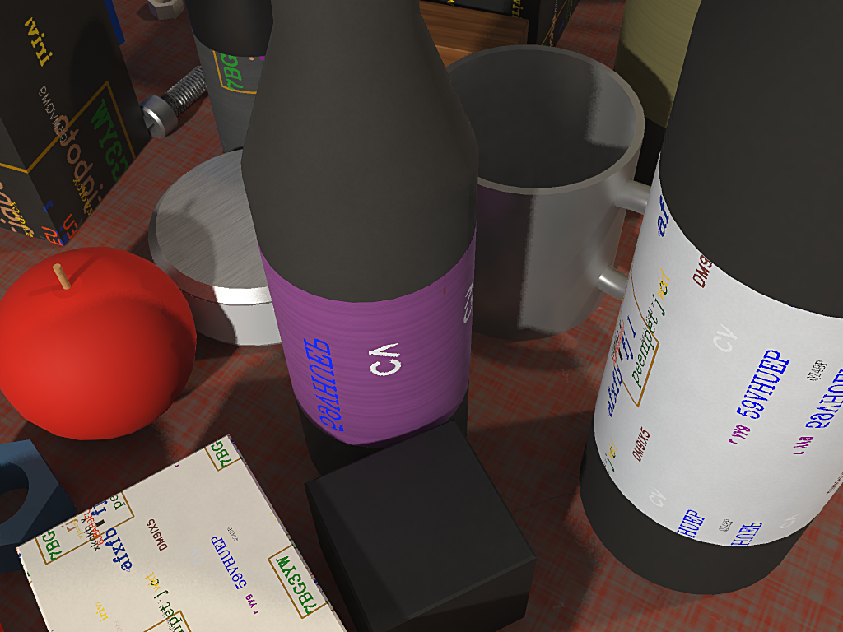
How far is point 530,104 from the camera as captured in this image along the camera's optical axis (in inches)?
14.37

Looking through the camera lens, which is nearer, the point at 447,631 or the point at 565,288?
the point at 447,631

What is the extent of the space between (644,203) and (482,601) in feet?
0.47

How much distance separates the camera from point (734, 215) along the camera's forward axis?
6.97 inches

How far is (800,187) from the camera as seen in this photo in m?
0.16

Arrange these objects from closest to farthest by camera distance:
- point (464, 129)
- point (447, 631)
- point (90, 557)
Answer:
1. point (464, 129)
2. point (90, 557)
3. point (447, 631)

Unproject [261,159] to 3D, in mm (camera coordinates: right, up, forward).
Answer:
(-37, 37, 212)

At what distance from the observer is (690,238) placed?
19.3 cm

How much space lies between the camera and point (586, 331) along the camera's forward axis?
365 millimetres

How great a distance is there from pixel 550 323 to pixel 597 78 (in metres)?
0.10

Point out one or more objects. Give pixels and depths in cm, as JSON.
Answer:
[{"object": "cube", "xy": [422, 538], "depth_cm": 25.9}, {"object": "mug", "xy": [544, 145], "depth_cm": 38.0}]

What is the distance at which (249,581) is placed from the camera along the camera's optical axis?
0.24m

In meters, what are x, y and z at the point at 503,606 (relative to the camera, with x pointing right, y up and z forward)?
(0.025, -0.088, 0.275)

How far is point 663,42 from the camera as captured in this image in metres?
0.35

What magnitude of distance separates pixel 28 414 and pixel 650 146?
0.27m

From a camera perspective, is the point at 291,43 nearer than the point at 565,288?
Yes

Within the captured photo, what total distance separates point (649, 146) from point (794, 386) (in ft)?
0.69

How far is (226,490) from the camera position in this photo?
0.26m
